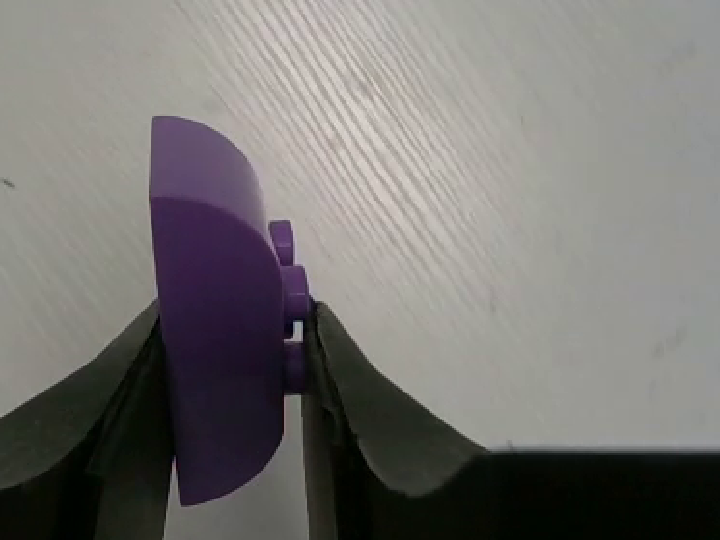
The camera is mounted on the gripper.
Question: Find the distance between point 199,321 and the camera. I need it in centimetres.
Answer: Around 11.5 centimetres.

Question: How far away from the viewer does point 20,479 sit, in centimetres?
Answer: Around 6.3 centimetres.

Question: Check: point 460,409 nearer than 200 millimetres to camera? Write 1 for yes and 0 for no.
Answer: 0

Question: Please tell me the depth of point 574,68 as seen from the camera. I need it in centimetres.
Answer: Around 28.1 centimetres.

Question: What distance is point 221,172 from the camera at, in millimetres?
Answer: Around 119 millimetres.

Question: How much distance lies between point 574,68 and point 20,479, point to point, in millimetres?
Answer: Around 259 millimetres.

